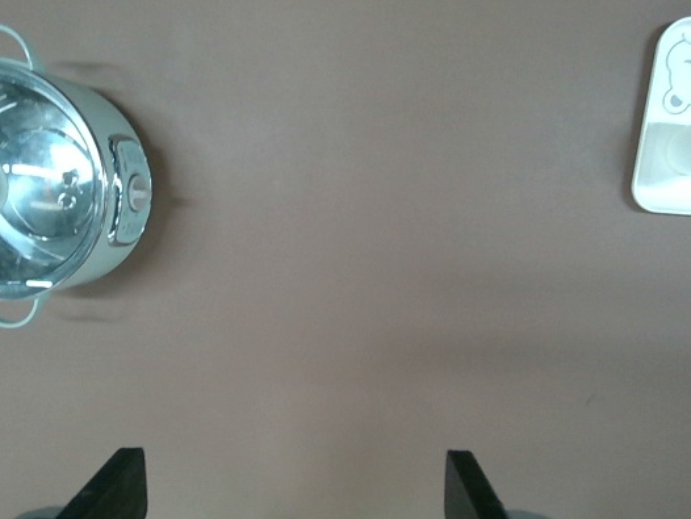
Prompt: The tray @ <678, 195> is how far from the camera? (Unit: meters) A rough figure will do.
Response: about 0.63 meters

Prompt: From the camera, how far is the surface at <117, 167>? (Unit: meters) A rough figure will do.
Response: about 0.53 meters

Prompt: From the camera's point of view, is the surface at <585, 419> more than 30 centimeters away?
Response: yes

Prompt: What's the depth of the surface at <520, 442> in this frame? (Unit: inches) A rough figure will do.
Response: about 27 inches

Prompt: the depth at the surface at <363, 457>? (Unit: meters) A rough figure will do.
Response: about 0.68 meters

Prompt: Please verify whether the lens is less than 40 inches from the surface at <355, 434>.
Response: yes

